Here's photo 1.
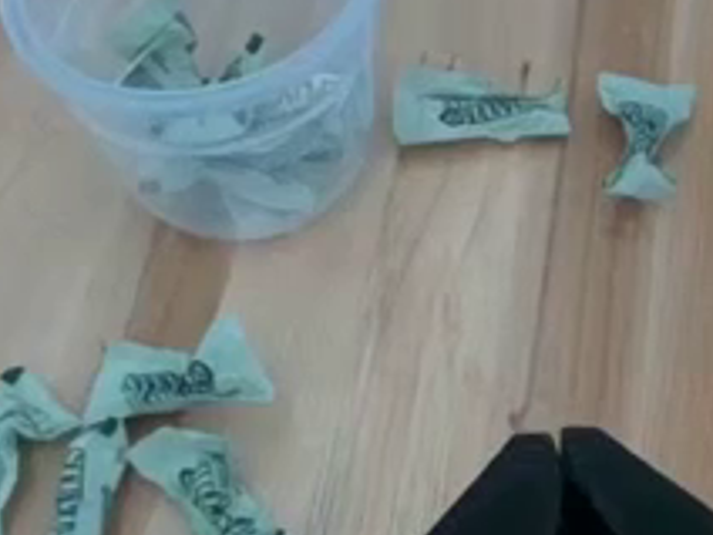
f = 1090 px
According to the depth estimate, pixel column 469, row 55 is 387 mm from the camera.
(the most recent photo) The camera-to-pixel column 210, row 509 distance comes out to 300 mm.
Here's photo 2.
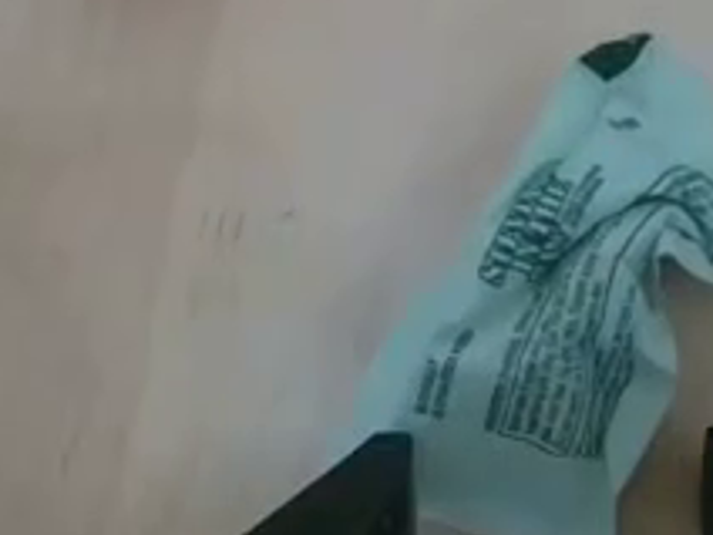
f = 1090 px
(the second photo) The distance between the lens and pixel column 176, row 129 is 119 mm.
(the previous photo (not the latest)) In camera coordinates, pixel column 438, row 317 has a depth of 330 mm.
